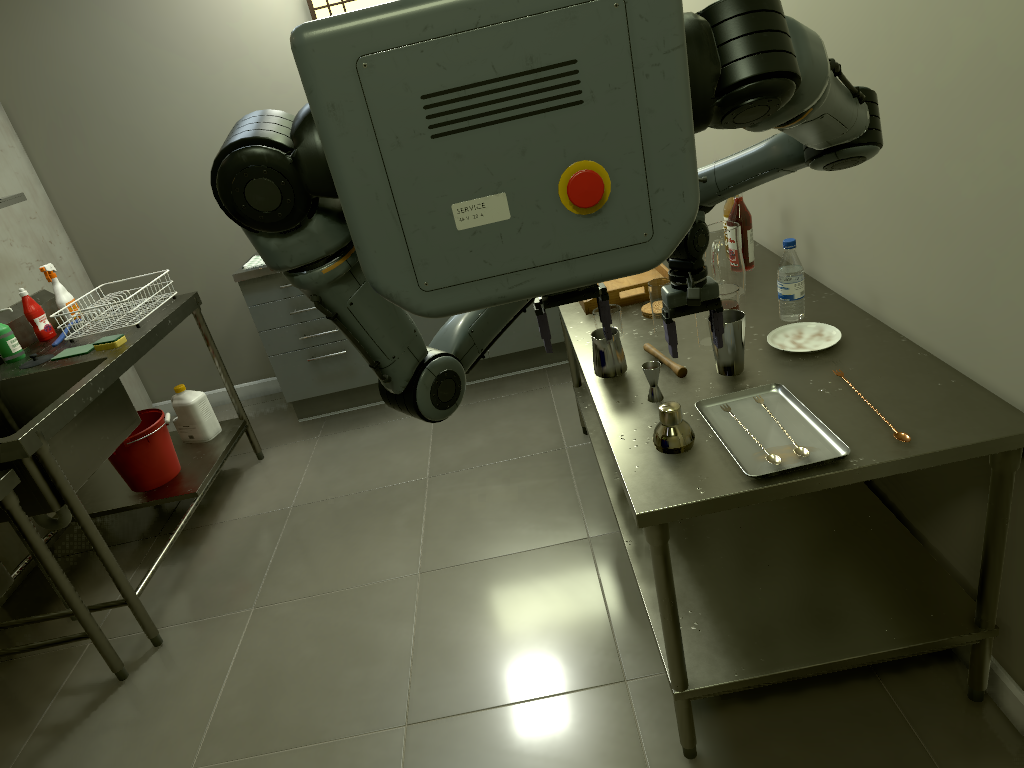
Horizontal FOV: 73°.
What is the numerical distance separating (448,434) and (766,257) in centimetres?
162.8

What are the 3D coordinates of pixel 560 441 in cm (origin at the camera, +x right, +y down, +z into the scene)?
(21.0, 24.9, 297.0)

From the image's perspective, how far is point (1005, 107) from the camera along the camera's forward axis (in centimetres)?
116.9

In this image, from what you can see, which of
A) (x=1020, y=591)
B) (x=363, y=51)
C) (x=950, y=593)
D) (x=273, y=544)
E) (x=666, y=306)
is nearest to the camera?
(x=363, y=51)

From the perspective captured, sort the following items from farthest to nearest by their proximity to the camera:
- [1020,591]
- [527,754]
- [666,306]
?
[527,754]
[1020,591]
[666,306]

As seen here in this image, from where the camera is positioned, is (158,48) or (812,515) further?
(158,48)

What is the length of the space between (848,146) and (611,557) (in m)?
1.621

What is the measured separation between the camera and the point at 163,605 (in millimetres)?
2540

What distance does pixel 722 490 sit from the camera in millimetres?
1263

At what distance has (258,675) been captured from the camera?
2130 mm

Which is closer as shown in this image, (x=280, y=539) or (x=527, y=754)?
(x=527, y=754)

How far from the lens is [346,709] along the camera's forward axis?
1942 mm

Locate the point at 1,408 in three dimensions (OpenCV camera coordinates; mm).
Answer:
(-1867, 90, 2512)

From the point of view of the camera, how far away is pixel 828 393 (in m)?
1.476

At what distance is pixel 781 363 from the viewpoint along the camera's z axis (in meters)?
1.634

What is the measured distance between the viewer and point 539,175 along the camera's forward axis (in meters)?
0.609

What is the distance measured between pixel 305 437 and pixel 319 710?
1.777 m

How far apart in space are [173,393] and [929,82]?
4.032 metres

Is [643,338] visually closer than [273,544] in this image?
Yes

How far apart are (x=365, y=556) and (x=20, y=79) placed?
294.1 cm

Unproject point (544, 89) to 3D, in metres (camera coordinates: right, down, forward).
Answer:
(0.027, -0.248, 0.579)

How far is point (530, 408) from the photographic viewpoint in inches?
129.66

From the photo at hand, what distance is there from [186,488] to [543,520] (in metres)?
1.475
